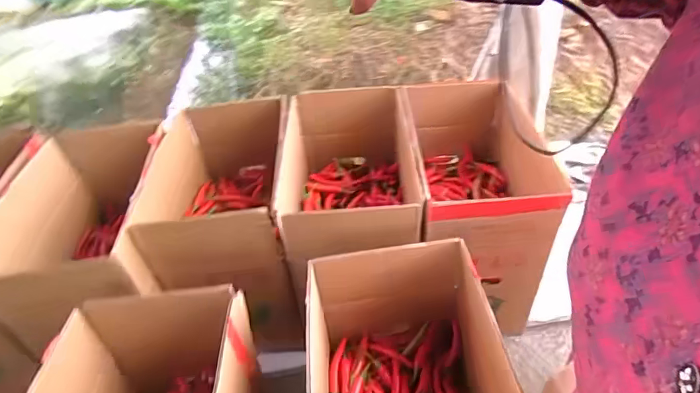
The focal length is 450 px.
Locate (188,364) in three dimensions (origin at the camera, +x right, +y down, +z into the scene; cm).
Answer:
(-35.4, 36.8, 98.2)

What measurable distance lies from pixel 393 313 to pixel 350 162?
0.605m

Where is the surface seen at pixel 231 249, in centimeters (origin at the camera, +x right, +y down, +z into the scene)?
(-26.8, 11.9, 100.9)

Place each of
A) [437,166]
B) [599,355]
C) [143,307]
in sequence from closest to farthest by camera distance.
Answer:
1. [599,355]
2. [143,307]
3. [437,166]

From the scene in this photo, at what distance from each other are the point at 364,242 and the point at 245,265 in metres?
0.309

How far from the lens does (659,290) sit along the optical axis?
0.209 metres

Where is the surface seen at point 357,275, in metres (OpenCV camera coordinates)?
(0.015, 0.163, 0.926)

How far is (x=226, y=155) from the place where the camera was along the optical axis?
138.8 cm

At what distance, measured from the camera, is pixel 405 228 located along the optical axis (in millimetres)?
955

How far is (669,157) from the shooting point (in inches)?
9.03

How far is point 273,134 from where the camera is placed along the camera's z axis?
1384 mm

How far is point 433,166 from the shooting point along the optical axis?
145.5 centimetres

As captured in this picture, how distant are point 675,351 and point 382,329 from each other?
0.894 m

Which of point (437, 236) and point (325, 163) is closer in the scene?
point (437, 236)

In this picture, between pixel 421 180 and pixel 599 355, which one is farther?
pixel 421 180

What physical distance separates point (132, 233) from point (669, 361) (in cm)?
95.7

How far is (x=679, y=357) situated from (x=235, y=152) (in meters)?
1.309

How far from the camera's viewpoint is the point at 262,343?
124.8 cm

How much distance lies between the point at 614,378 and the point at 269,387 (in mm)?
1159

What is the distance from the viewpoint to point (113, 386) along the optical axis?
0.895m

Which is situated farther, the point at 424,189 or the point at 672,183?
the point at 424,189

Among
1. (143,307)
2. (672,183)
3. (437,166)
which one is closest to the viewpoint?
(672,183)

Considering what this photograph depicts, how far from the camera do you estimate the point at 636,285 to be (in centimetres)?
22.2
